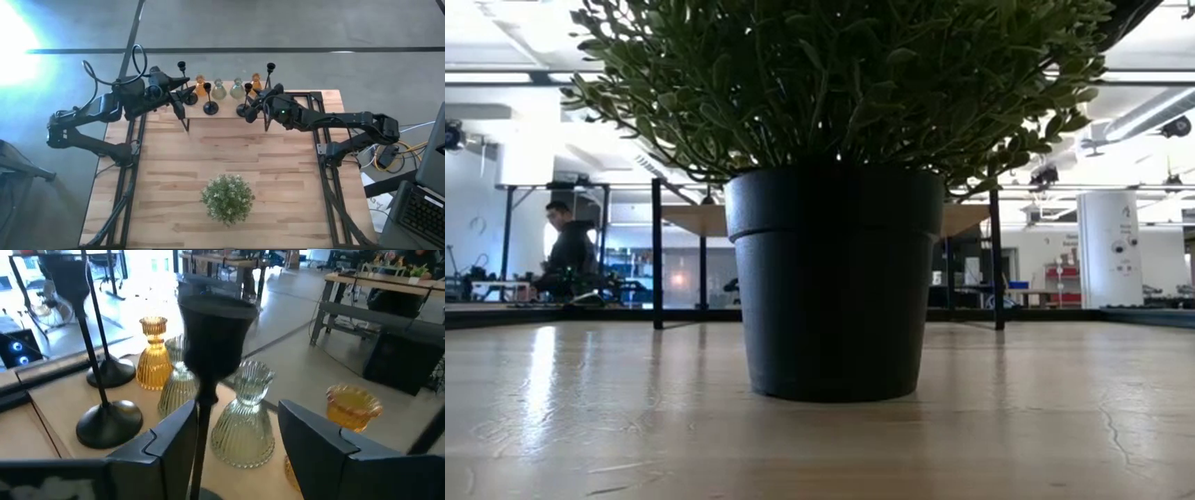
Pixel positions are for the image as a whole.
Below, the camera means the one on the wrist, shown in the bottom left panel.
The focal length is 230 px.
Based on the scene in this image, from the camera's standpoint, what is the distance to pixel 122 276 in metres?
4.100

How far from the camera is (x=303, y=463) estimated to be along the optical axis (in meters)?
0.083

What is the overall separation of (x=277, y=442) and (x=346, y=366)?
2.495 metres

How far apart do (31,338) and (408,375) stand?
3.196 m

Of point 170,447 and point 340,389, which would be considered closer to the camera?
point 170,447

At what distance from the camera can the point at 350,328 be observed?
2.634 m

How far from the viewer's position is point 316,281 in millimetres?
4718

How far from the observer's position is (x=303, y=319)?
11.774 feet

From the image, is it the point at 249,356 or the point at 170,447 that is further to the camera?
the point at 249,356

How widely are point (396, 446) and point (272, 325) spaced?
219.8 centimetres

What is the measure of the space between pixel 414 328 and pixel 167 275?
13.018 feet

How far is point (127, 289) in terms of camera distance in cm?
407.4

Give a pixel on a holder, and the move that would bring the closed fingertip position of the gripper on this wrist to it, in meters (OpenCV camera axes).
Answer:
(211, 340), offset (-0.014, -0.032, -0.022)

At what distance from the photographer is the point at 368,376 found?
85.88 inches

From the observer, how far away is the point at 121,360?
1.166ft

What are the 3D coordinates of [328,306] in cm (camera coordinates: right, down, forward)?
(119.3, -76.1, 250.5)

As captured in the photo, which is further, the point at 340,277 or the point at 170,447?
the point at 340,277

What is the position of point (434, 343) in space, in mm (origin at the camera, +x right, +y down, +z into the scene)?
(1687, -248, 1771)
